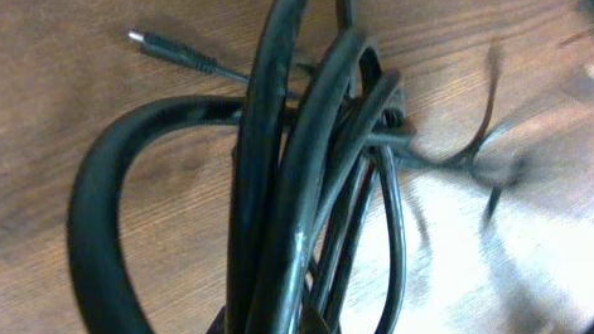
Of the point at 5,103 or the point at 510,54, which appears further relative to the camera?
the point at 510,54

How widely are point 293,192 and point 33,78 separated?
16.6 cm

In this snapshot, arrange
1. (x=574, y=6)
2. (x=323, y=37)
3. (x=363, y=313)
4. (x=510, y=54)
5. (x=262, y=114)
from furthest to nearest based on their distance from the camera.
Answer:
(x=574, y=6) > (x=510, y=54) > (x=363, y=313) > (x=323, y=37) > (x=262, y=114)

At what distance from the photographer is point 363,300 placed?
281mm

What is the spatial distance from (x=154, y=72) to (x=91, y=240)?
16.8 cm

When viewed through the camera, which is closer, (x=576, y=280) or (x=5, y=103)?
(x=5, y=103)

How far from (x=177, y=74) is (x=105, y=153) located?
154 mm

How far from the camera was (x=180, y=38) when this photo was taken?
21.9cm

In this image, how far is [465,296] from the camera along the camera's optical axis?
1.086ft

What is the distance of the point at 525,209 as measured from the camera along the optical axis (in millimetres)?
367

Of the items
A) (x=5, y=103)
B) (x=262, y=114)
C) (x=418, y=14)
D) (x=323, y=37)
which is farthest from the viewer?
(x=418, y=14)

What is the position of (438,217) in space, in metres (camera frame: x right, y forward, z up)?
(0.107, 0.315, -0.039)

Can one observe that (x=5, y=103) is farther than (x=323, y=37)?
No

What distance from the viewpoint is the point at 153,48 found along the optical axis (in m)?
0.21

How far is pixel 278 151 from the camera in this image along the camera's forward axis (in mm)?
89

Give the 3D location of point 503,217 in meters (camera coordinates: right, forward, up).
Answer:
(0.175, 0.353, -0.043)

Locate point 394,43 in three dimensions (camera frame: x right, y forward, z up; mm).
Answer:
(67, 293, 86)

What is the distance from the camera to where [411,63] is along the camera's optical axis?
0.988ft

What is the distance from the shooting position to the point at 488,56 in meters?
0.34

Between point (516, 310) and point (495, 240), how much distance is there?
0.07 m

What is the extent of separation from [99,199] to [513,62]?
376mm

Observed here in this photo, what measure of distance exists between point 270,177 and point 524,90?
0.35 metres

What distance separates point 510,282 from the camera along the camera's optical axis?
35.8 cm
